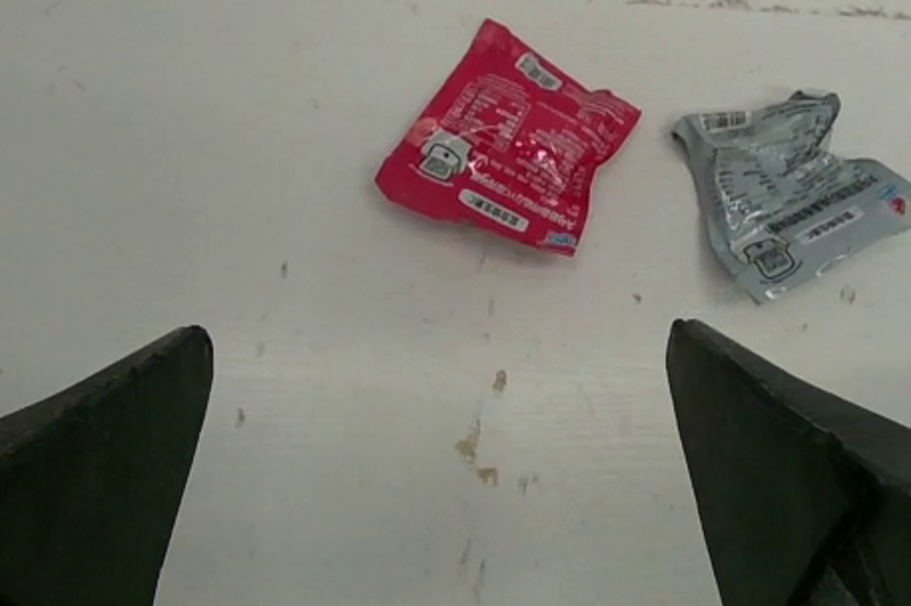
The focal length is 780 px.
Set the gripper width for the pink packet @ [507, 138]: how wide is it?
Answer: 8.3 cm.
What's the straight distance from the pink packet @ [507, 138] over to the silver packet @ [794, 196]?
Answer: 13.0 cm.
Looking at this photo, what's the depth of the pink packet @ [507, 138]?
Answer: 34.1 cm.
